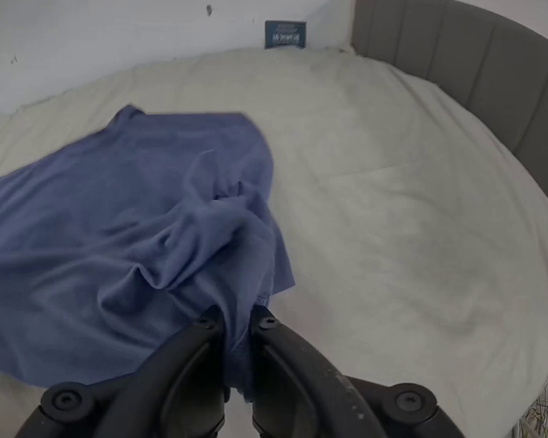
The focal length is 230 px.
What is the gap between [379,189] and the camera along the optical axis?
242 mm

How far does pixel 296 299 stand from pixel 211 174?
0.145 meters

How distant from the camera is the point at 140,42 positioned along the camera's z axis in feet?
2.069

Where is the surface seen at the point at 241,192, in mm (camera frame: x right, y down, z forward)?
(-30, -25, 209)

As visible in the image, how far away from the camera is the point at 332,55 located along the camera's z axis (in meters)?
0.652

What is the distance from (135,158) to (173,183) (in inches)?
3.22

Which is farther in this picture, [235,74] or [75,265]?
[235,74]

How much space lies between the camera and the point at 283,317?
16.2 centimetres

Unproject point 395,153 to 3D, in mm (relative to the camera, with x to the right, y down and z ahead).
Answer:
(169, -87, 283)

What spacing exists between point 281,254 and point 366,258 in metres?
0.077

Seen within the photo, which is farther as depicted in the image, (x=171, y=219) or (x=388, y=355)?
(x=171, y=219)

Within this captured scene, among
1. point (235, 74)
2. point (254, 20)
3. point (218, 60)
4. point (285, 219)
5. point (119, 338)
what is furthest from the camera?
point (254, 20)

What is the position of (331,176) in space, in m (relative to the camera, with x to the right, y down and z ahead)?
(0.064, -0.047, 0.250)

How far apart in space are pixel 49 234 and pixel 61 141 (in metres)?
0.257

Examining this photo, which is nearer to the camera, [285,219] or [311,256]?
[311,256]

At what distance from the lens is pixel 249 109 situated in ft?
1.105

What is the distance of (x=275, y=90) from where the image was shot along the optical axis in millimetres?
393

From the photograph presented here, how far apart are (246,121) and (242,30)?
0.758 metres

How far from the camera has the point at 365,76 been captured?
18.56 inches

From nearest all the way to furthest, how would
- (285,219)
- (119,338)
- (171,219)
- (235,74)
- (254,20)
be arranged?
(119,338)
(171,219)
(285,219)
(235,74)
(254,20)

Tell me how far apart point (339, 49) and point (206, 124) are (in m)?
0.852

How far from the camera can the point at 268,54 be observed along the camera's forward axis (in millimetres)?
642

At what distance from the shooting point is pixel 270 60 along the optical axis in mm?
566
